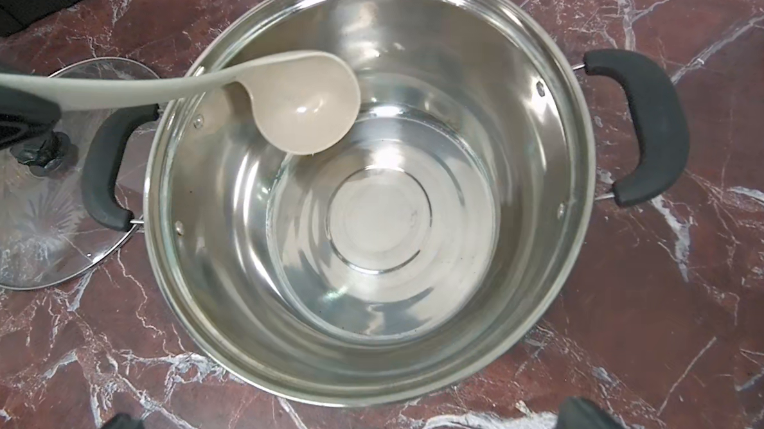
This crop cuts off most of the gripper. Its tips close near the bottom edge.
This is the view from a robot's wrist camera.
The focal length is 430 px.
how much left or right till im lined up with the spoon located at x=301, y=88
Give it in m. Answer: 0.039 meters to the left
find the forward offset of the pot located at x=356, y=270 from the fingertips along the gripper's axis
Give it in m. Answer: About 0.213 meters
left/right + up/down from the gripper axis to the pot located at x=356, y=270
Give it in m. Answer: 0.005 meters to the right and 0.128 meters down
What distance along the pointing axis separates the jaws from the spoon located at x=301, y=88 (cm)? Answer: About 26.7 centimeters
